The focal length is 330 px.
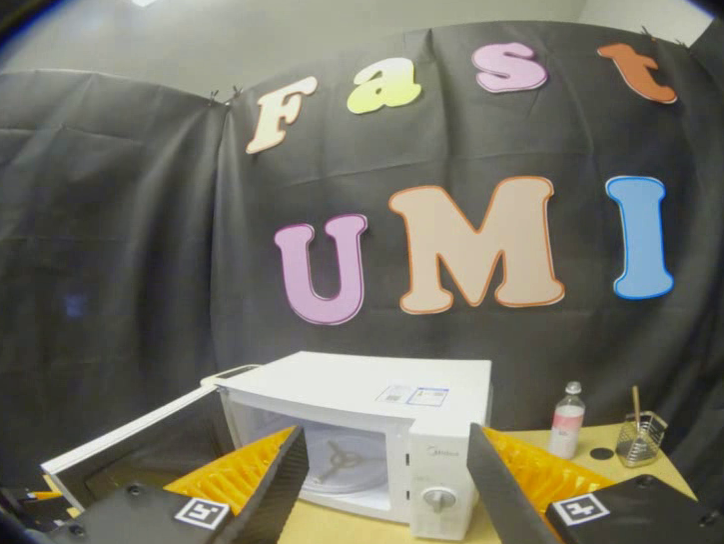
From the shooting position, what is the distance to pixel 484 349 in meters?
0.651

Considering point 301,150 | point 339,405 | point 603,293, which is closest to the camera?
point 339,405

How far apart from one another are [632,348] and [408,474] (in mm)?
599

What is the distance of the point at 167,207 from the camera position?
0.896 m

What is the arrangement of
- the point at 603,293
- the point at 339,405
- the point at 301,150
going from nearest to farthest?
the point at 339,405, the point at 603,293, the point at 301,150

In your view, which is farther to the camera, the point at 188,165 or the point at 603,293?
the point at 188,165

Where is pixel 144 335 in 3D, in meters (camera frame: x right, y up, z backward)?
(-0.666, -0.197, -0.790)

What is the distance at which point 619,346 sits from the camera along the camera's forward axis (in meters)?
0.526

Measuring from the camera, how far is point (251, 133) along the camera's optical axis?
3.320 feet

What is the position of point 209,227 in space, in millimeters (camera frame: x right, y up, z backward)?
(-538, 186, -1029)

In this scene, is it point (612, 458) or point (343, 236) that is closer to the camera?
point (612, 458)

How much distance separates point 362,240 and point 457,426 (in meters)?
0.572

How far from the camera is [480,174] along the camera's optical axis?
0.665 metres

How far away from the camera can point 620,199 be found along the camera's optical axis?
20.75 inches

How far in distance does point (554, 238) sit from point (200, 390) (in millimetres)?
744

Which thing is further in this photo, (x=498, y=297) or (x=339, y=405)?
(x=498, y=297)

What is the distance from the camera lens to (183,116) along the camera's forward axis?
95.8 cm

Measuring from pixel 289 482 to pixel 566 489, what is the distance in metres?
0.106

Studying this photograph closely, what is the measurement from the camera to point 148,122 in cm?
85.9

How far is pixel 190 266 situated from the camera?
3.120 feet

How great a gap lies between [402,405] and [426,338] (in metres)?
0.363

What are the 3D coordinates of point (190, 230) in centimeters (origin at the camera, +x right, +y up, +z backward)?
(-58.2, 16.9, -96.8)

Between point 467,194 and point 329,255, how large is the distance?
15.17 inches
